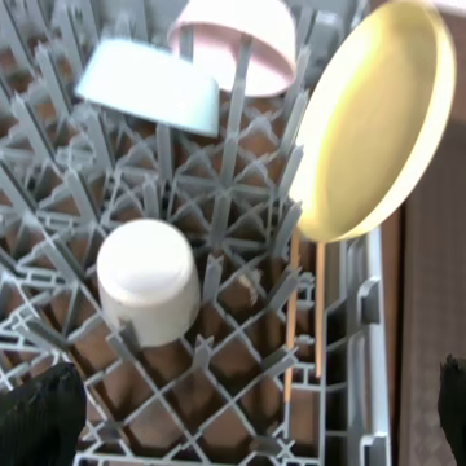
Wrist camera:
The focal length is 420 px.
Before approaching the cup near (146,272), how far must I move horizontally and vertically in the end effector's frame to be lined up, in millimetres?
The in-plane displacement from the gripper axis to the cup near (146,272) amounts to 65mm to the left and 57mm down.
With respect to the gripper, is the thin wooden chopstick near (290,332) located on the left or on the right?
I'm going with right.
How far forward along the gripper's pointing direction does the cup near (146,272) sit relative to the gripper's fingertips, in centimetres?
About 14cm along the axis.
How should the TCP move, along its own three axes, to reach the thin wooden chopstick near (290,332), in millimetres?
The gripper should go 26mm to the right, 147mm down and 198mm forward.
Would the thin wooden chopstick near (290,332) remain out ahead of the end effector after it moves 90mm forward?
yes
